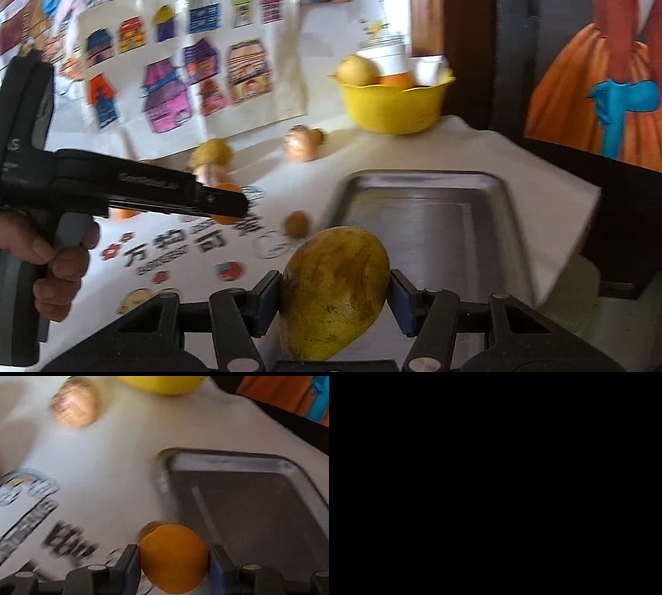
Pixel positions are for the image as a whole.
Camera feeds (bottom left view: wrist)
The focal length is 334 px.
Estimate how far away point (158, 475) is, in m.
0.319
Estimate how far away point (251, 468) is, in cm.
39.3
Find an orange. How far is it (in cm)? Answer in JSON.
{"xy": [173, 559], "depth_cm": 14.1}
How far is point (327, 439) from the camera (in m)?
1.027
